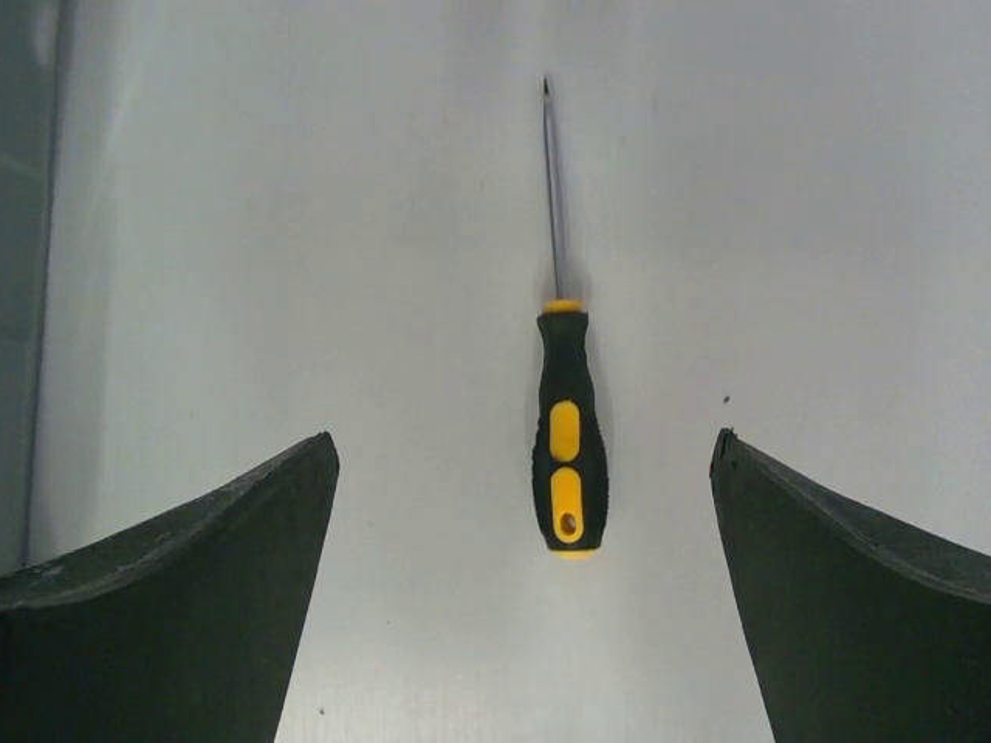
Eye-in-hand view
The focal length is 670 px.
Question: With the thin metal shaft located at (548, 112) as the fixed target, is the screwdriver located at (570, 479) moved down or up in the image?
Answer: Up

Question: Horizontally in the image, which side of the gripper is the screwdriver located at (570, 479) on?
Answer: Right

Question: Looking at the picture, is the thin metal shaft located at (548, 112) to the right or to the left of the fingertips?
Answer: Right

